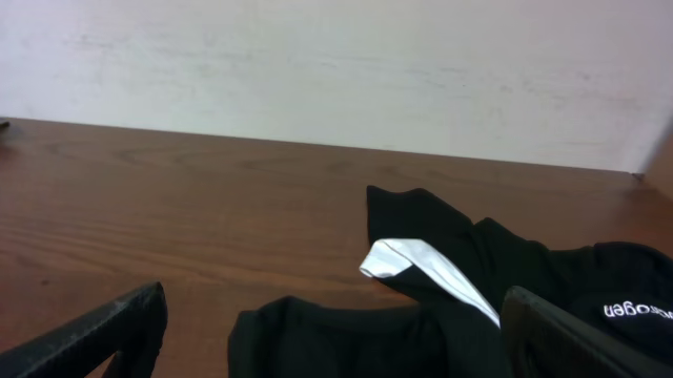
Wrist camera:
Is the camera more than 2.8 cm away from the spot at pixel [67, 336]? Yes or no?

yes

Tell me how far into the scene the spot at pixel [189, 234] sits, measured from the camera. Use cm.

38.0 cm

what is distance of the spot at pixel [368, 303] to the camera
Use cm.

31.6 cm

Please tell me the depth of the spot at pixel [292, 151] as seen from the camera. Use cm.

59.0 cm

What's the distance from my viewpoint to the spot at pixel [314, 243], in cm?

38.5 cm

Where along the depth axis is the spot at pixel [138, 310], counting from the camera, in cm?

8.4 cm

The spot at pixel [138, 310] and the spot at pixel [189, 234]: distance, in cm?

31.7 cm

